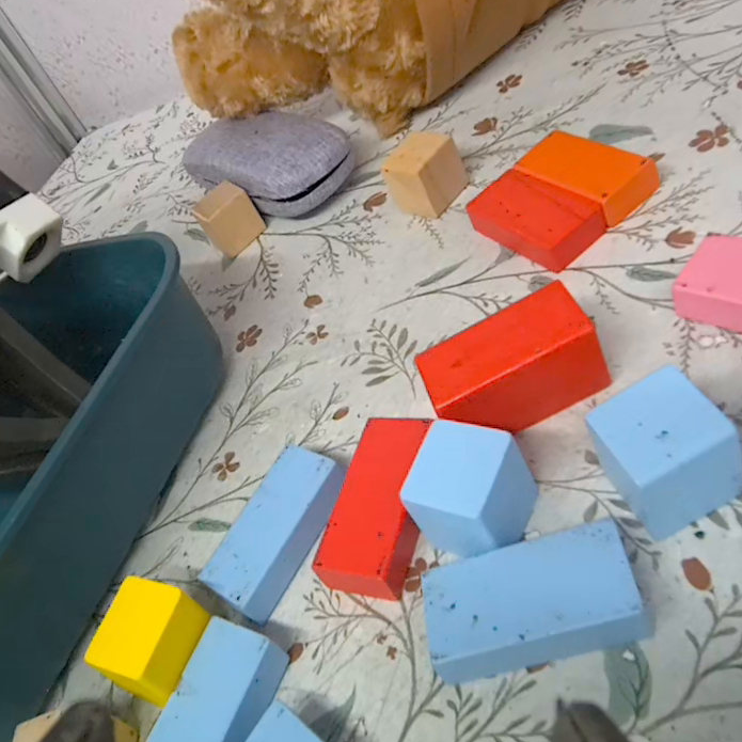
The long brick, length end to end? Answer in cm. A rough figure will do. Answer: End to end, the long brick spans about 6 cm.
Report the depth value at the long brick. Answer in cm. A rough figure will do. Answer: Seen from the camera, the long brick lies at a depth of 20 cm.
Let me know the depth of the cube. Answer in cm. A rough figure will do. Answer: The image puts the cube at a depth of 20 cm.
